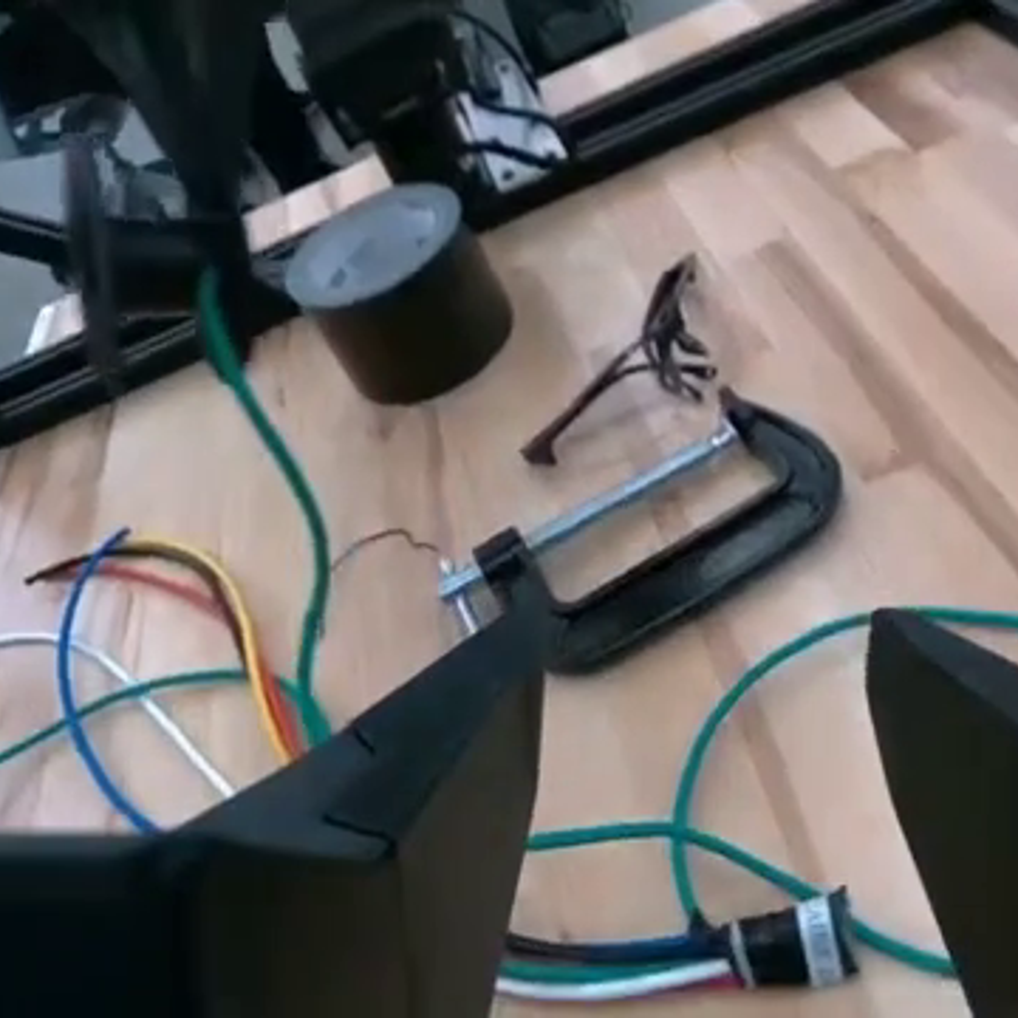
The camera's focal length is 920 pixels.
Would shifting the black round spool at 394,287 to the left, in the camera's view, reduce its clearance from the black C-clamp at 702,566?
Options: yes | no
=> no
To increase the gap between the black C-clamp at 702,566 and the black round spool at 394,287 by moving only the black C-clamp at 702,566, do I sweep it right or left in the image?
Options: right | left
=> right
Rejecting the object shown lower in the frame, which of the black C-clamp at 702,566 or the black round spool at 394,287 would be chosen?
Options: the black round spool | the black C-clamp
=> the black round spool
